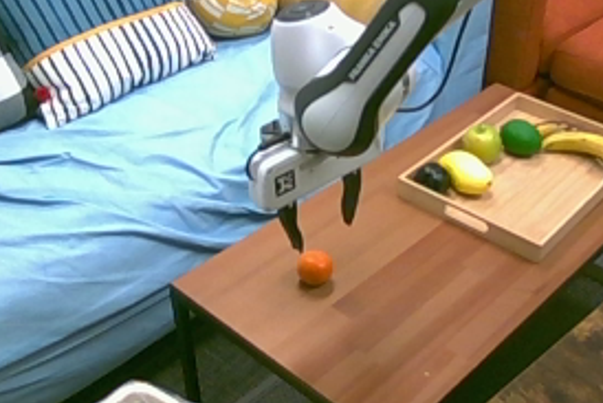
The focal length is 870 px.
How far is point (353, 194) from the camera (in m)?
1.222
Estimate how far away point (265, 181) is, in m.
1.096
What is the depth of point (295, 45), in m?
1.019
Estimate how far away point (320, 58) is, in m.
1.030
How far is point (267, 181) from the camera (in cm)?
109.7
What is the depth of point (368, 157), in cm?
119.6
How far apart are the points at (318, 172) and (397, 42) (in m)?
0.310
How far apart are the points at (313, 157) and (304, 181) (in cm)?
3.4
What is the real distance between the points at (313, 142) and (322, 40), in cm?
13.1
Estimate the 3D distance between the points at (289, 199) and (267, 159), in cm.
7.1
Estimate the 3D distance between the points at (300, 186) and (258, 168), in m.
0.069
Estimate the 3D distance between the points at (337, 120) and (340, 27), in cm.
13.5
